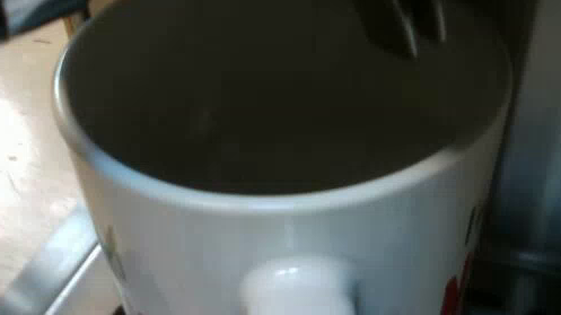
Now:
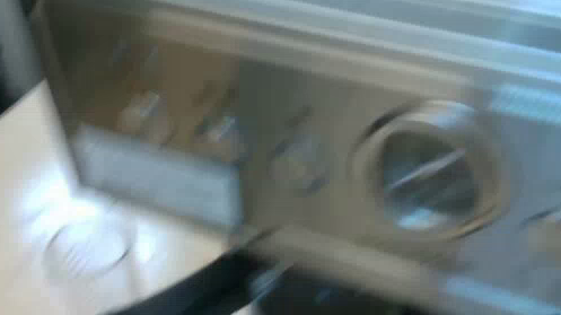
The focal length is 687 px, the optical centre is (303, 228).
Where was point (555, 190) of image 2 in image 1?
out of view
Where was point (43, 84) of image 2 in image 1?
out of view
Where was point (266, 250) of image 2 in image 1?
out of view
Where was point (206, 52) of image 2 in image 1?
out of view
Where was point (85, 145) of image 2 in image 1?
out of view
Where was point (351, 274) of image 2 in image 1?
out of view
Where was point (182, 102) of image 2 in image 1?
out of view
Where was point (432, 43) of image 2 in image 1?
out of view
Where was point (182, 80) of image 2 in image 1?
out of view
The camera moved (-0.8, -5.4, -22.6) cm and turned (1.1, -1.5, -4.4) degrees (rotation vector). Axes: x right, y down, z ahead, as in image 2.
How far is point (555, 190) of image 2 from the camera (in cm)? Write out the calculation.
Same point in image 1: out of view, so can't triangulate
Depth by eye: about 19.4 cm
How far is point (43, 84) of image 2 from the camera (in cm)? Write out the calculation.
Same point in image 1: out of view, so can't triangulate
Depth by eye: about 25.7 cm
